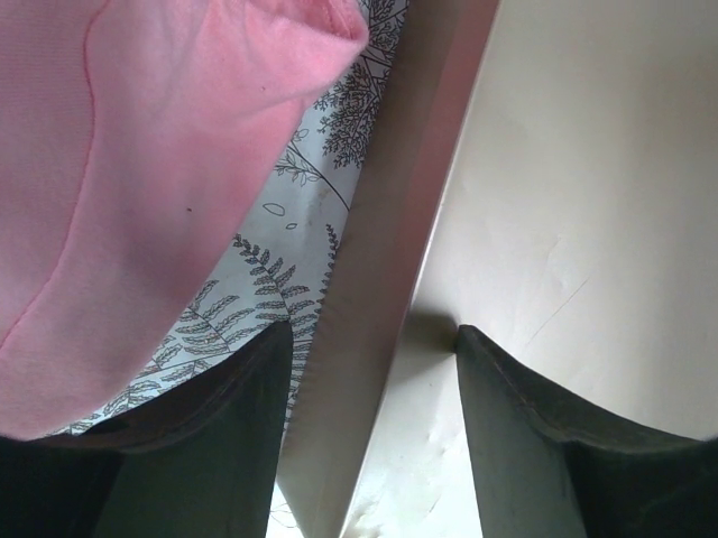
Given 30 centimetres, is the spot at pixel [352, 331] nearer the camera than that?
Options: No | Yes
Yes
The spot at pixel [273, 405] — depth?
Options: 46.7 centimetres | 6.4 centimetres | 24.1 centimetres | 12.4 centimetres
12.4 centimetres
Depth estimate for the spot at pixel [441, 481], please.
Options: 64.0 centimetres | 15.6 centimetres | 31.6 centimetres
15.6 centimetres
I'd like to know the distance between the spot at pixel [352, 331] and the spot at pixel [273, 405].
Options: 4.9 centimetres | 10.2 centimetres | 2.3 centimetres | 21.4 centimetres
4.9 centimetres
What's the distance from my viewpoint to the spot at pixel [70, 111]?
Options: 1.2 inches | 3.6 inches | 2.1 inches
3.6 inches
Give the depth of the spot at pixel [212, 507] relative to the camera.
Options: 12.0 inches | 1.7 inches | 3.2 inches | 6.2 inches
3.2 inches
